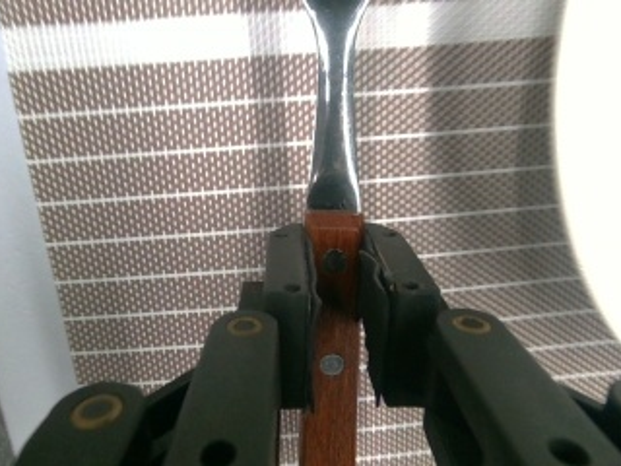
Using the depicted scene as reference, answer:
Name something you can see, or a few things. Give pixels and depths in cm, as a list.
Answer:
- wooden handle (332, 255): 9.5 cm

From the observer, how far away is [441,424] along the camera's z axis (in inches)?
2.75

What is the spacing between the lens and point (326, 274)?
9.5 cm

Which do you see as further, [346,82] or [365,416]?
[365,416]

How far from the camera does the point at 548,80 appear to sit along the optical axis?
0.129 m

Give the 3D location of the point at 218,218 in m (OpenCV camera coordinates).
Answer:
(-0.029, -0.005, 0.133)

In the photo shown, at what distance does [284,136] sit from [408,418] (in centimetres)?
11.5

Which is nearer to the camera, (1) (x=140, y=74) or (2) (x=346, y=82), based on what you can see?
(2) (x=346, y=82)

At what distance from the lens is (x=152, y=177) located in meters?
0.127

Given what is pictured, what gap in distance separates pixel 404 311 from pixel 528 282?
9.2 centimetres

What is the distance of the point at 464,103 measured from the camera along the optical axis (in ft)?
0.422

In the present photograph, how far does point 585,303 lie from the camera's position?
0.151m

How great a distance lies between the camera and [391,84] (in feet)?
0.411

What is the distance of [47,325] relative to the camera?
13.9cm

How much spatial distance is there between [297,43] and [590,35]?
70 mm

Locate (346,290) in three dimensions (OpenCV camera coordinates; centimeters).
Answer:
(0.8, 1.3, 9.6)

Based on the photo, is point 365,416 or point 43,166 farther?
point 365,416

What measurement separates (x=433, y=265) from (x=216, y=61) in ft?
0.306
